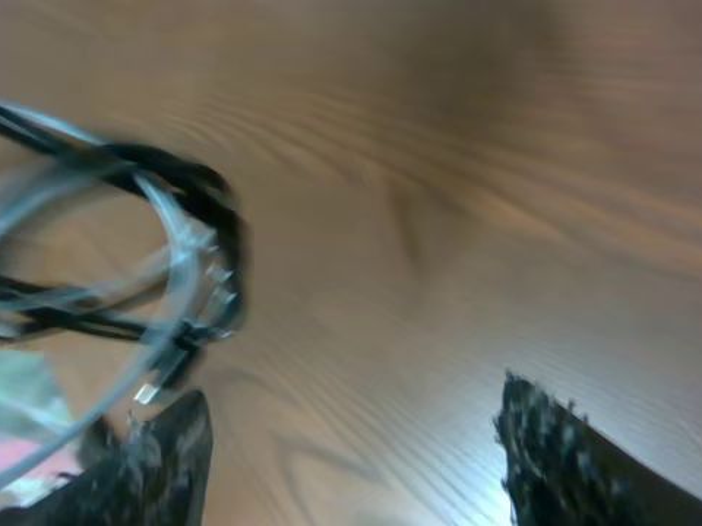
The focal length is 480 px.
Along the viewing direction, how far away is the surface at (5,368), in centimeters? 88.0 centimeters
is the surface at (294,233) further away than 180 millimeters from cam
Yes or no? yes
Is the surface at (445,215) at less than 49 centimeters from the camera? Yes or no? yes
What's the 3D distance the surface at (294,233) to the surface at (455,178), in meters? 0.154 meters
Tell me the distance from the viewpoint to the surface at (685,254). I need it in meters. 0.215 meters
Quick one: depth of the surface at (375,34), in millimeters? 368 millimeters
